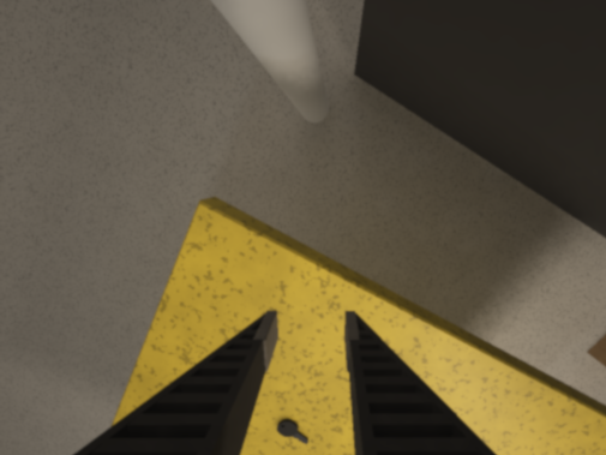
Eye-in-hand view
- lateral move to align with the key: left by 3.5 cm
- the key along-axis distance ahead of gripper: 9.2 cm
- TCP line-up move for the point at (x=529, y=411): right by 21.4 cm / down by 16.3 cm
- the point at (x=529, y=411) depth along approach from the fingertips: 8.7 cm
